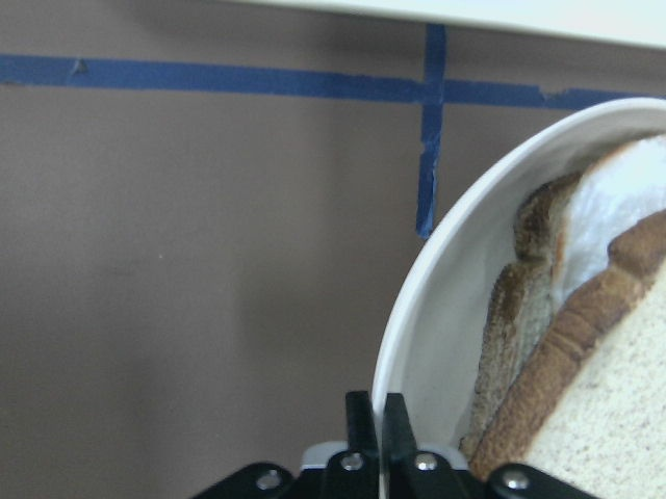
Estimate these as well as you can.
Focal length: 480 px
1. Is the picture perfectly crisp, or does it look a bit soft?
It looks a bit soft and grainy, with fairly dim, muted lighting.
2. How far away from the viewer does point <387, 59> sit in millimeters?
~201mm
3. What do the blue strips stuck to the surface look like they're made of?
Painter's or masking tape
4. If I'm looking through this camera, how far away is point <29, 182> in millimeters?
~174mm
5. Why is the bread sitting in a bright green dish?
The dish holding the bread is actually white, not green.
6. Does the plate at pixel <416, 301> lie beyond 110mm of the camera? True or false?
true
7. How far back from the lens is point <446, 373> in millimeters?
~171mm
